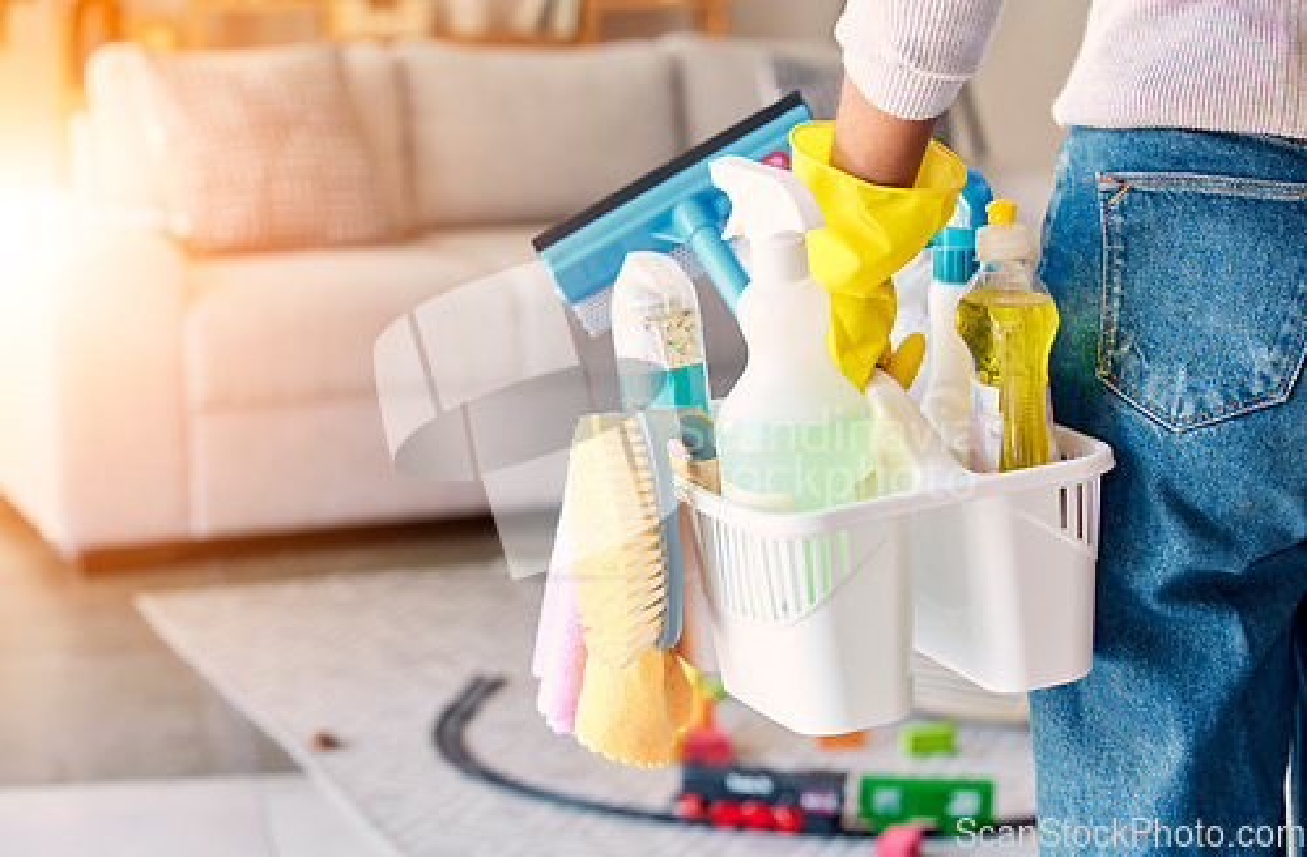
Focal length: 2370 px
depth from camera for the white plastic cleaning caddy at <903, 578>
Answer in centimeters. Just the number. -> 162
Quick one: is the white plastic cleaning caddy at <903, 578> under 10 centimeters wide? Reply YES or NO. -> NO.
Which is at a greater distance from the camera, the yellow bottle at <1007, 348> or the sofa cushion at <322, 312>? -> sofa cushion
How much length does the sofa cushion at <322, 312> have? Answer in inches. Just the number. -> 29
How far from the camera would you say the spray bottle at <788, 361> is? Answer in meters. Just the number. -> 1.56
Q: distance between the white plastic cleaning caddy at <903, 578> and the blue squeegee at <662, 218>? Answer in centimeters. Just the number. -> 33
